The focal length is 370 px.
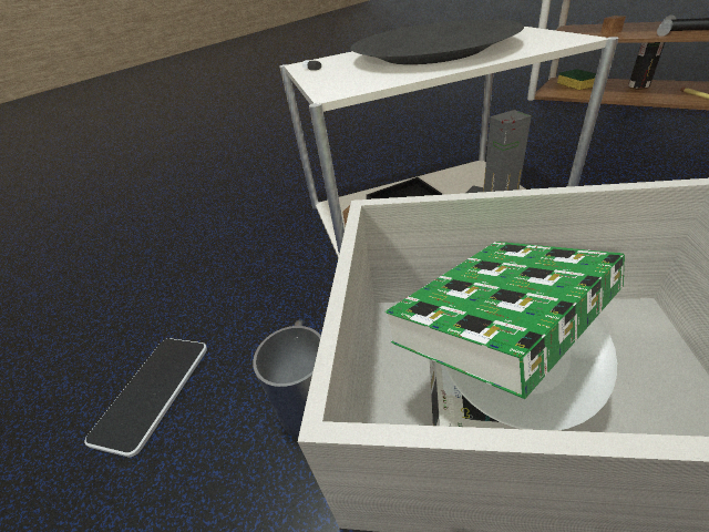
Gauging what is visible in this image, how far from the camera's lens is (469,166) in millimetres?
836

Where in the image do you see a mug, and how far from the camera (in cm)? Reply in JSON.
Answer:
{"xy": [287, 366], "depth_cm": 43.2}

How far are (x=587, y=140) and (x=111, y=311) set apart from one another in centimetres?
80.7

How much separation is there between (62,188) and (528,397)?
4.272ft

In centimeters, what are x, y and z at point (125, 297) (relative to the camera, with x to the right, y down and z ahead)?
(-40.0, 5.5, 64.8)

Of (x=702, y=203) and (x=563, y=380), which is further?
(x=702, y=203)

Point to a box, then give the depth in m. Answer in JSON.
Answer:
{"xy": [506, 151], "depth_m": 0.556}

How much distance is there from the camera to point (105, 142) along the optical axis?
139.2cm

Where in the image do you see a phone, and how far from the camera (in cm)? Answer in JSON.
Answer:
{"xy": [146, 398], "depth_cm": 47.0}

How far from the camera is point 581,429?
37.7 cm

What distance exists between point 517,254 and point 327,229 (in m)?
0.395

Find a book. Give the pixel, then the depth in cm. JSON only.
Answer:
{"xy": [507, 311], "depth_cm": 29.3}

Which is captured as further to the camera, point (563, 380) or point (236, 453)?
point (236, 453)

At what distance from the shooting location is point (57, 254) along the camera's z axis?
2.611 ft

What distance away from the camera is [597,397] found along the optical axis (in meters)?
0.344

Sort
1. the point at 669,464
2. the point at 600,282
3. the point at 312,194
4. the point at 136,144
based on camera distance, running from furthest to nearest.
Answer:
the point at 136,144
the point at 312,194
the point at 600,282
the point at 669,464

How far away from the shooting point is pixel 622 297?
0.498 m

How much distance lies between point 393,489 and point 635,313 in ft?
1.335

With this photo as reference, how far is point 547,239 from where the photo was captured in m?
0.452

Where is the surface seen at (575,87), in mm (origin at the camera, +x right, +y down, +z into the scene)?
(676, -547, 1135)

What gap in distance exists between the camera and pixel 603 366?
0.359 meters
